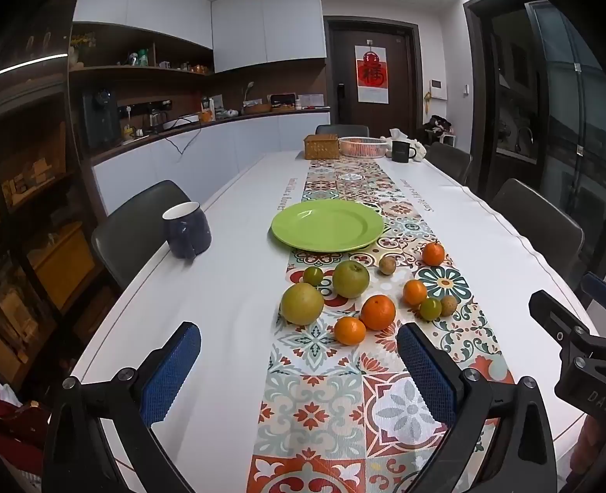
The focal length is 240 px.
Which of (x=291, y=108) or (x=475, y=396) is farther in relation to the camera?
(x=291, y=108)

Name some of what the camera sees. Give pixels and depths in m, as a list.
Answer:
- patterned runner [313, 412]: 0.184 m
- green plate [327, 224]: 0.483 m

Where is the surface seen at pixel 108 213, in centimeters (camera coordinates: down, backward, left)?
(-14.6, -73.5, 80.2)

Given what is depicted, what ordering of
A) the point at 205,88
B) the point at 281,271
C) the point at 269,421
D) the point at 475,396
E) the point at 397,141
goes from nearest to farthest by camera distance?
1. the point at 475,396
2. the point at 269,421
3. the point at 281,271
4. the point at 397,141
5. the point at 205,88

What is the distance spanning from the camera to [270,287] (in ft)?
1.12

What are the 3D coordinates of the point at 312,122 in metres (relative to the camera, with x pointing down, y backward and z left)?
(-1.096, -1.916, -0.084)

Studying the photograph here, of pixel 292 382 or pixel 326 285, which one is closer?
pixel 292 382

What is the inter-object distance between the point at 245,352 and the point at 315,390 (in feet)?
0.30

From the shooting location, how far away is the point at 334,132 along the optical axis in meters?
1.45

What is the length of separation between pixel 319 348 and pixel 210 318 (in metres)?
0.15

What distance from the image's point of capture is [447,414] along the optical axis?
0.177ft

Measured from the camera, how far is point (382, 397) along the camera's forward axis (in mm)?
190

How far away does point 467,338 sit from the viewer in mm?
231

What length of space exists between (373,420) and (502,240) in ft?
1.65

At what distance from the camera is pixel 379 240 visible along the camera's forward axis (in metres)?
0.43

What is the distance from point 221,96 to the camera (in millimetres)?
2022

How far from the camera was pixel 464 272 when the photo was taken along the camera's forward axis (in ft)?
1.10

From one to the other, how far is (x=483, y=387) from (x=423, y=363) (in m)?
0.03
